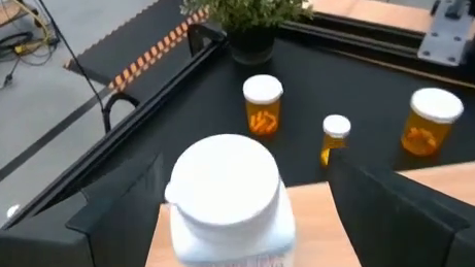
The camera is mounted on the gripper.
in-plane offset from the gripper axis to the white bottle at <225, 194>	Left 0.006 m, then down 0.011 m
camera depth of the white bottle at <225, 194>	0.113 m
